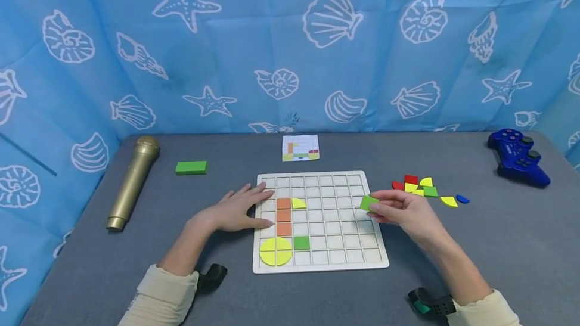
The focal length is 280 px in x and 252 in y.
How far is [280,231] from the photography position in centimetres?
50.1

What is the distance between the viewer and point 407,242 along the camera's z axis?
0.474m

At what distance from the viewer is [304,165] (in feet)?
2.008

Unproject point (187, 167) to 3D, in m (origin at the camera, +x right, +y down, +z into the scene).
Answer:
(-0.216, 0.011, 0.603)

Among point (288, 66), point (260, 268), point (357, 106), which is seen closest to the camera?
point (260, 268)

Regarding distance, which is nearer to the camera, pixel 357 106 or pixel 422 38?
pixel 422 38

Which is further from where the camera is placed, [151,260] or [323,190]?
[323,190]

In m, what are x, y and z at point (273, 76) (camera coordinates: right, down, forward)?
(-0.032, -0.186, 0.562)

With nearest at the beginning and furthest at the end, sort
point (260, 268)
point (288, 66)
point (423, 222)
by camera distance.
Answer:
point (423, 222) → point (260, 268) → point (288, 66)

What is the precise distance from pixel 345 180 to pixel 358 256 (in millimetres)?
177

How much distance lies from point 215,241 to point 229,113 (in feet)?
1.035

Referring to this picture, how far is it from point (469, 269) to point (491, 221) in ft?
0.693

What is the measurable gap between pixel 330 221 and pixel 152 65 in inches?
18.38

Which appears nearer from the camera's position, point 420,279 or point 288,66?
point 420,279

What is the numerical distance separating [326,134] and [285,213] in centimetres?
25.2

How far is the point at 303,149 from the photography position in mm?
644

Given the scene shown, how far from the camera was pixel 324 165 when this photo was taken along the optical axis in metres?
0.609

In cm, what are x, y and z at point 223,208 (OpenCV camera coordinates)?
(-10.6, 8.0, 45.1)

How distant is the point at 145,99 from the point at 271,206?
0.374 m

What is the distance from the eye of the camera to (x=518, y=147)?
0.569 metres

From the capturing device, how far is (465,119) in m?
0.637

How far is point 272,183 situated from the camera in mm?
576

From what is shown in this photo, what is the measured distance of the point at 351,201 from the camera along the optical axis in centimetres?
53.8
